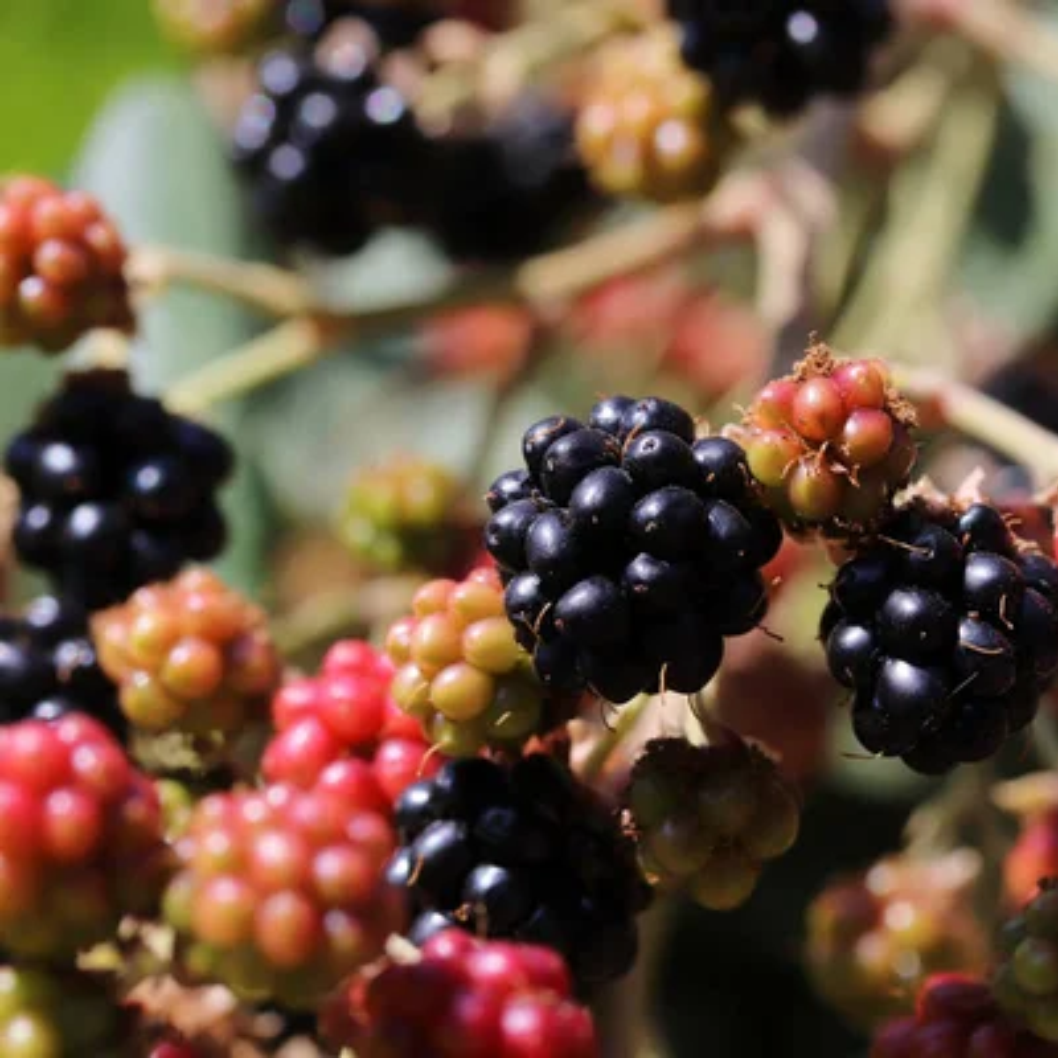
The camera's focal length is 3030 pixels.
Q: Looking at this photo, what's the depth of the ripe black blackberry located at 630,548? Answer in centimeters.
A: 17.7 centimeters, roughly.
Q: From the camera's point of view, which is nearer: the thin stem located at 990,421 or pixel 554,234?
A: That would be the thin stem located at 990,421.
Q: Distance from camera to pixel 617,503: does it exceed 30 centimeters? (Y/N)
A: N
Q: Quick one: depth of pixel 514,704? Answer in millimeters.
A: Roughly 185 millimeters.
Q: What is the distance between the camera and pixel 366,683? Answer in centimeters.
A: I'd estimate 19.6 centimeters.
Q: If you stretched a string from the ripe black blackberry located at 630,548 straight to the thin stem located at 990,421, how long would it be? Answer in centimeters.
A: Roughly 4.0 centimeters in a straight line.
